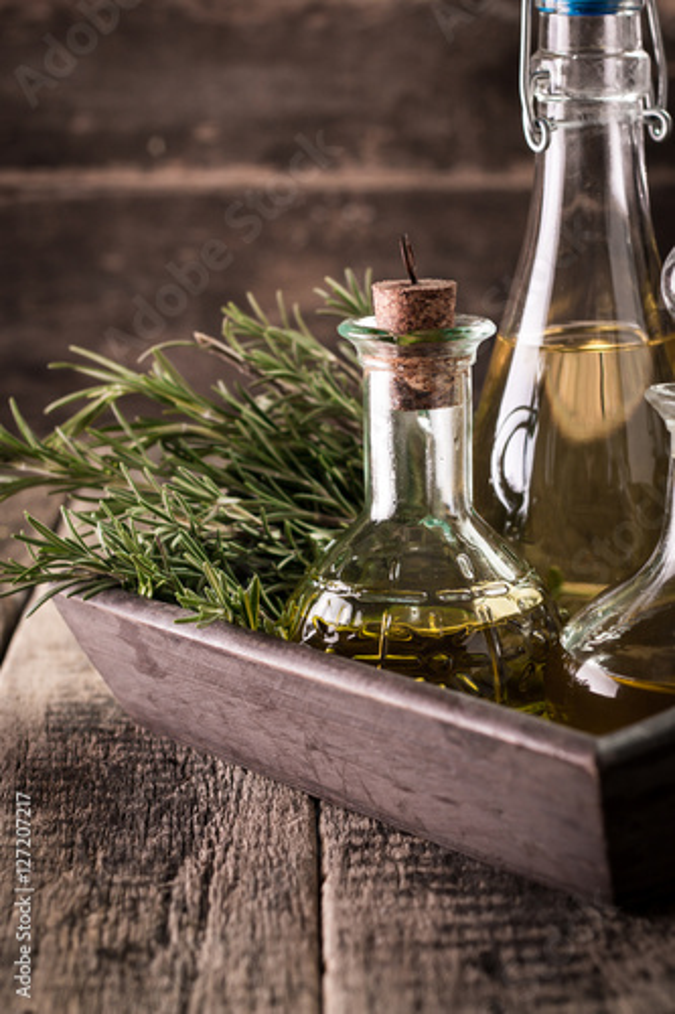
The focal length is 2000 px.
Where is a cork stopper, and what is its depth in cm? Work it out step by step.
Position in the image: (418, 359)
Endpoints: (406, 236), (422, 410)
Size in pixels = sqrt((422 - 406)^2 + (410 - 236)^2) = 175 px
True size: about 5.2 cm
Depth = focal length * true size / size in pixels = 2000 * 5.2 / 175 = 59.4 cm
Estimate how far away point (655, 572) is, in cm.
59.3
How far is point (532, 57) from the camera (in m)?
0.652
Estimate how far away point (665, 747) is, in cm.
51.4
